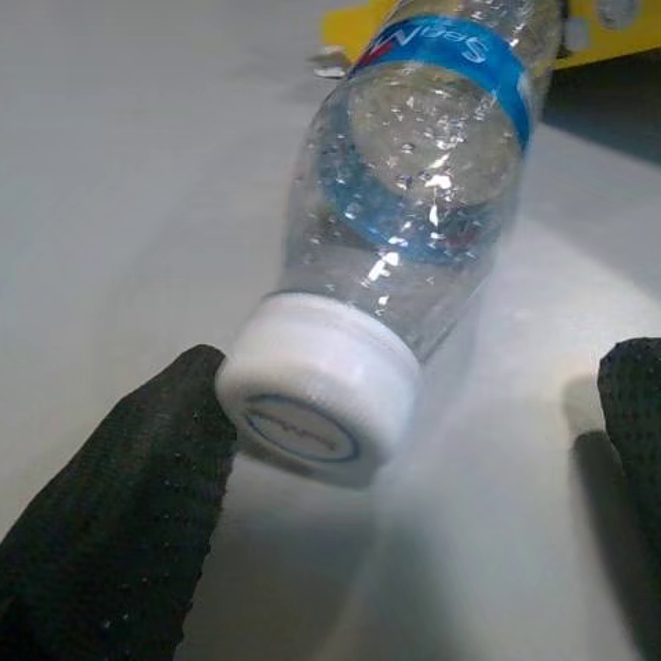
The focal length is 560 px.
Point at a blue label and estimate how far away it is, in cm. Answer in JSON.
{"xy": [445, 55], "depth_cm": 11.1}
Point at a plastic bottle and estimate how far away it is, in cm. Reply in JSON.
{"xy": [412, 207], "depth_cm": 9.7}
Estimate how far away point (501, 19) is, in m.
0.13
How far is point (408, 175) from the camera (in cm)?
10.0
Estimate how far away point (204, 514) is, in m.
0.08
